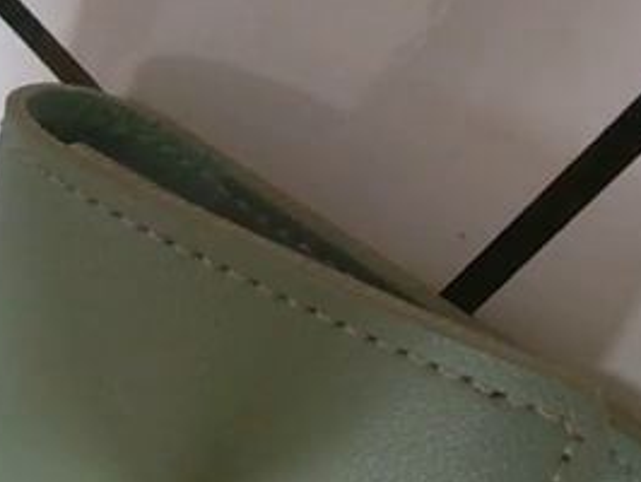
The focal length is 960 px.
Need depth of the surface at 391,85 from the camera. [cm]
9.7 centimetres
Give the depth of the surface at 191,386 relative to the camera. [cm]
9.1 centimetres
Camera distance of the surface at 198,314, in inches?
3.5 inches
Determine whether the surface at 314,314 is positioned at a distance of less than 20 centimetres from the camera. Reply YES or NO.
YES
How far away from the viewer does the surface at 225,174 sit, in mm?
107 millimetres
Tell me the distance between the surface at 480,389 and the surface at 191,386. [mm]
28 millimetres
